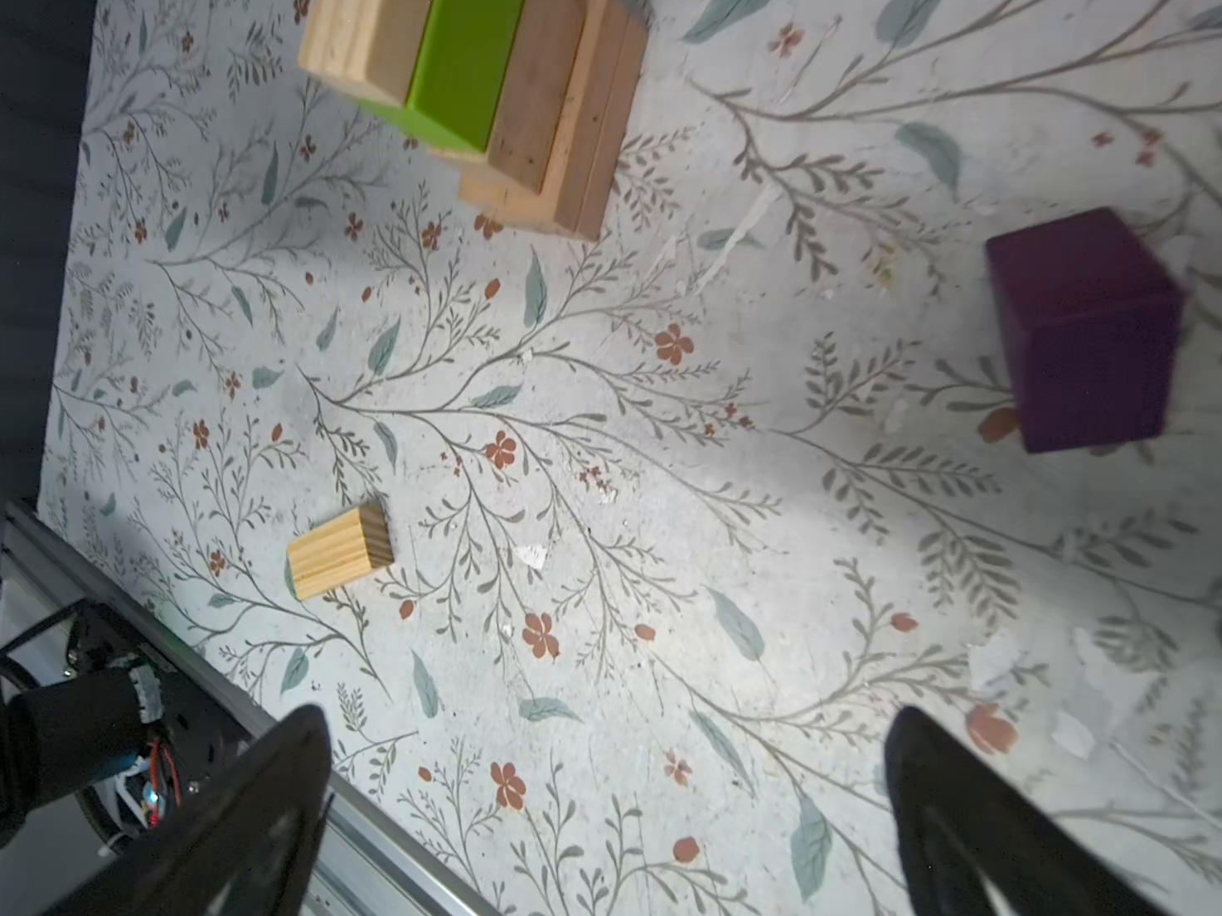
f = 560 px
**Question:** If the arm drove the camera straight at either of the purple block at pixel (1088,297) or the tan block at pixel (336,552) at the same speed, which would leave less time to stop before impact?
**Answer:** The purple block.

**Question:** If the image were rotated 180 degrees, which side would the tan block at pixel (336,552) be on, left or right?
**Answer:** Right.

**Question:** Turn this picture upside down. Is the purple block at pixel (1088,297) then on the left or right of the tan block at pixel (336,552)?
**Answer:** Left.

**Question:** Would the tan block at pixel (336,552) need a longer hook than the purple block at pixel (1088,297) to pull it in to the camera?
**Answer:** Yes.

